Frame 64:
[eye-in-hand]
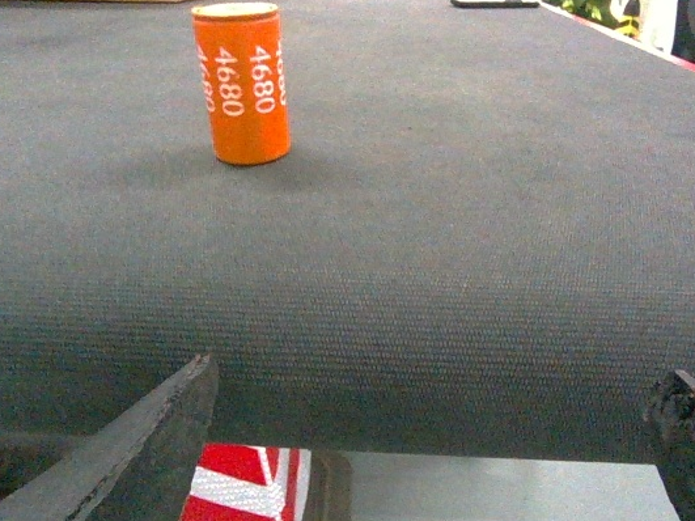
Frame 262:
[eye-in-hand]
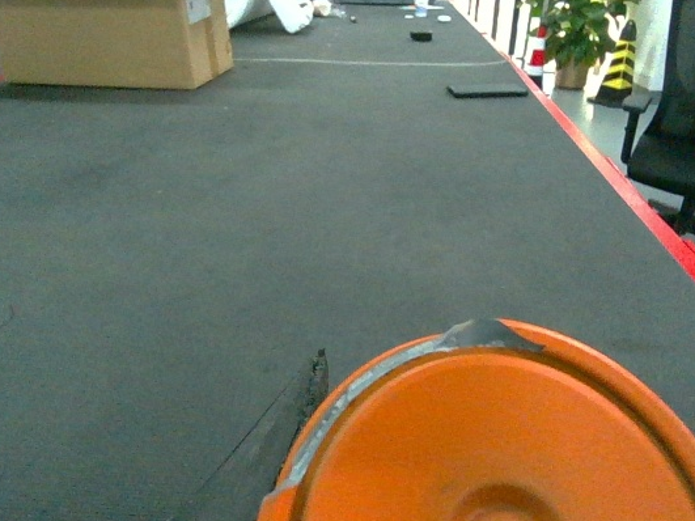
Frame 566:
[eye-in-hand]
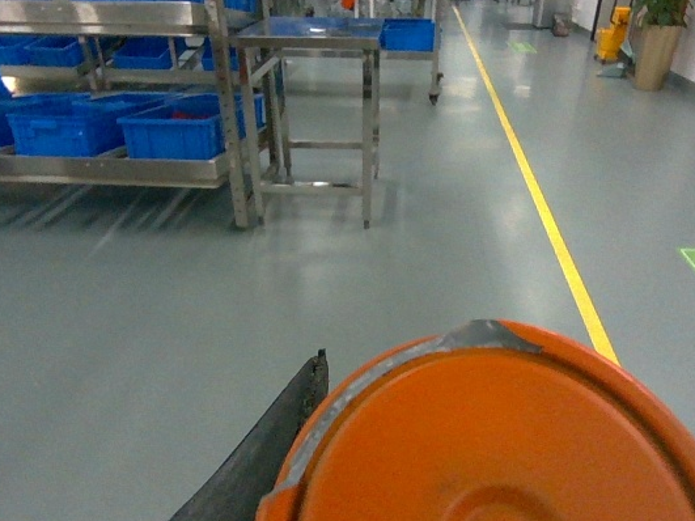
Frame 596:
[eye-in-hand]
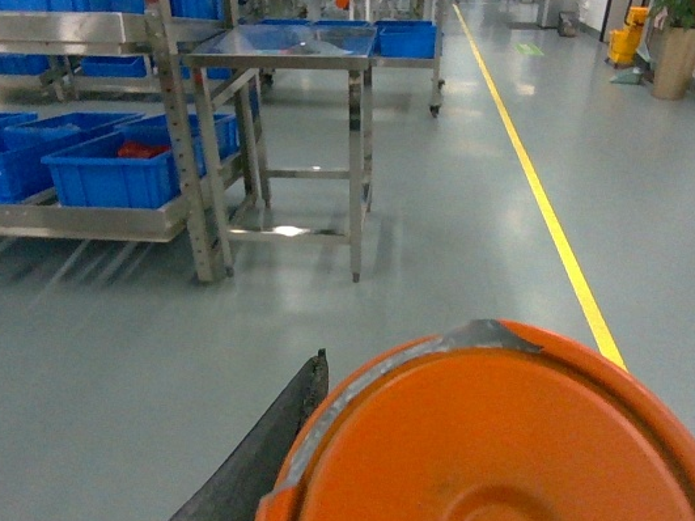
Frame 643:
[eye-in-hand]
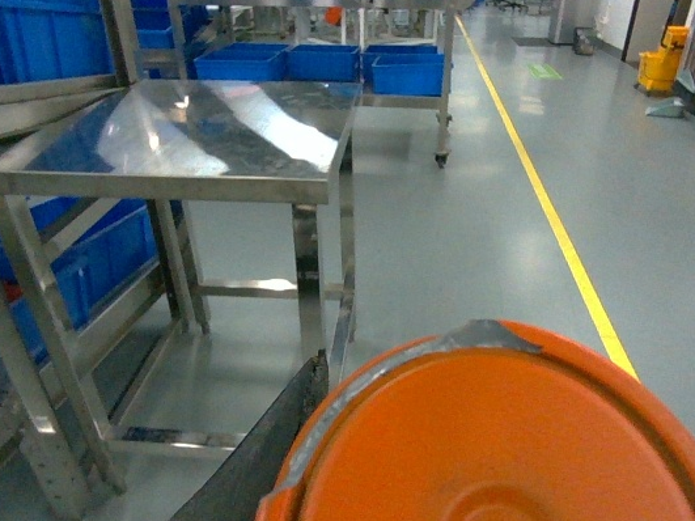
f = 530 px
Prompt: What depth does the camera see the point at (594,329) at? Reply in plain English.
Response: The camera's distance to the point at (594,329) comes out to 171.9 cm.

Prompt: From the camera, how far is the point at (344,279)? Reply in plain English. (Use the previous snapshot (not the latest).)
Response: The estimated depth of the point at (344,279) from the camera is 195.1 cm.

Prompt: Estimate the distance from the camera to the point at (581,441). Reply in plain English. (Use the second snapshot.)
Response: The range from the camera to the point at (581,441) is 7.4 cm.

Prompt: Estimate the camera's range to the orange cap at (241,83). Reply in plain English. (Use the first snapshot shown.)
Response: Looking through the camera, the orange cap at (241,83) is about 28.5 cm away.

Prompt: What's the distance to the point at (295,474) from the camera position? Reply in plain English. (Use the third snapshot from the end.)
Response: The camera's distance to the point at (295,474) comes out to 6.8 cm.

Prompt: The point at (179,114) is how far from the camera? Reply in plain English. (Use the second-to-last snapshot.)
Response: The distance from the camera to the point at (179,114) is 157.0 cm.

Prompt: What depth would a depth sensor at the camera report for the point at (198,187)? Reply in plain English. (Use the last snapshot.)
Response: The depth of the point at (198,187) is 78.1 cm.

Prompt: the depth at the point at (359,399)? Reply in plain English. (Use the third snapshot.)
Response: Relative to the camera, the point at (359,399) sits at a depth of 8.0 cm.

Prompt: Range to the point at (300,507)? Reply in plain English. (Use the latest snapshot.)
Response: The range from the camera to the point at (300,507) is 7.1 cm.

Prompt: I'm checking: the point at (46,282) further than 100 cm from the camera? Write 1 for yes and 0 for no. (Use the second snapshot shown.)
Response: 0

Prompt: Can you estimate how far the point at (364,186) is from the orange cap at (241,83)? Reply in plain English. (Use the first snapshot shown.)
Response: The estimated distance from the point at (364,186) to the orange cap at (241,83) is 8.7 cm.

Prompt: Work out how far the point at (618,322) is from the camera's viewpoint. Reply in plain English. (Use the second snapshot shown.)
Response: The point at (618,322) is at a depth of 46.8 cm.

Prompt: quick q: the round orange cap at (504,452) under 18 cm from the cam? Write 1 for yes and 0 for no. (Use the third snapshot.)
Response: 1

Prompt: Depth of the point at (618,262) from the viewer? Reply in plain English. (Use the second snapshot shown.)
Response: The camera is separated from the point at (618,262) by 55.6 cm.

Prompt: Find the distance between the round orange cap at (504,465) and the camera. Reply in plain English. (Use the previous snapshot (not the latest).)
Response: The round orange cap at (504,465) appears at a camera distance of 7.6 cm.

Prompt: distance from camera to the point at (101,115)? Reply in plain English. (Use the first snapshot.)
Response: Looking through the camera, the point at (101,115) is about 40.2 cm away.

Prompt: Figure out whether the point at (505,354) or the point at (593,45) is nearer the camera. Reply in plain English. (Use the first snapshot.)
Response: Looking at the point at (593,45) and the point at (505,354), what sits nearer the lens is the point at (505,354).

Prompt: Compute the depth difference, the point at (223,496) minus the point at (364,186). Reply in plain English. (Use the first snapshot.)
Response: The distance from the camera to the point at (223,496) exceeds that to the point at (364,186) by 41.6 cm.

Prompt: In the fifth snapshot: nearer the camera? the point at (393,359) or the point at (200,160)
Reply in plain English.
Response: Looking at the point at (393,359) and the point at (200,160), the camera sits closer to the point at (393,359).

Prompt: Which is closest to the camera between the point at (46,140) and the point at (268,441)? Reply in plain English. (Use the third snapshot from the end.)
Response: Looking at the point at (46,140) and the point at (268,441), the camera sits closer to the point at (268,441).

